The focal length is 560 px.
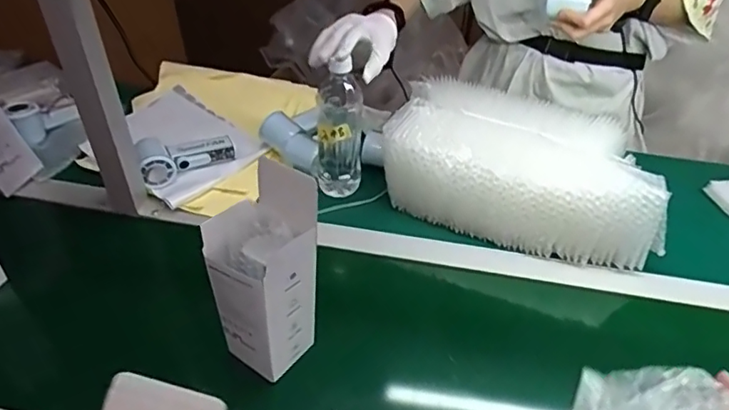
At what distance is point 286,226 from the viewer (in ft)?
1.733

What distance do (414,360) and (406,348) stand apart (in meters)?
0.030

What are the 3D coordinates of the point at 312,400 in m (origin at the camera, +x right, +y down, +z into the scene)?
(-0.098, 0.370, 1.063)

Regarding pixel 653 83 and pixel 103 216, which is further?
pixel 653 83

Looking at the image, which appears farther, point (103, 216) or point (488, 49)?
point (488, 49)

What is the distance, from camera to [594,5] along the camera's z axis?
74.4 cm

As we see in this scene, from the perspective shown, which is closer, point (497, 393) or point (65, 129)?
point (65, 129)

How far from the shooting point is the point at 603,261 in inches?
29.43

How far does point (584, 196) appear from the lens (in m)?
0.698

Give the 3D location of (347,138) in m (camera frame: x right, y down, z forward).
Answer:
(-0.024, -0.094, 0.786)

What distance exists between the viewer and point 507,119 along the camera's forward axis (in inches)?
31.92

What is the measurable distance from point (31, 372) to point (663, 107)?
159.1cm

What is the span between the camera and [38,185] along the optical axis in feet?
2.807

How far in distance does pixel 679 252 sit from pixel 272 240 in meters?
0.709

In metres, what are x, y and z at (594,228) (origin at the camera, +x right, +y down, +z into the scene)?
(0.294, 0.030, 0.714)

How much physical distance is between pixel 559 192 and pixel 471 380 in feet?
1.645

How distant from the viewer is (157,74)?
3.320ft

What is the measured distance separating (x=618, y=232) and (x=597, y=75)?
1.097 feet

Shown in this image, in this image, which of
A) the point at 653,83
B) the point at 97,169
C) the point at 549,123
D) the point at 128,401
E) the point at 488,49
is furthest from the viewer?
the point at 653,83

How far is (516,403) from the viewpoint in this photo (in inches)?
41.48

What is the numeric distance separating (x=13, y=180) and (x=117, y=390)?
0.627 metres

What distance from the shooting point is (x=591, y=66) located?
36.26 inches

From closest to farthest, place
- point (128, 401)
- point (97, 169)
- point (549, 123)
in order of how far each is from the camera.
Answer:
point (128, 401) < point (549, 123) < point (97, 169)
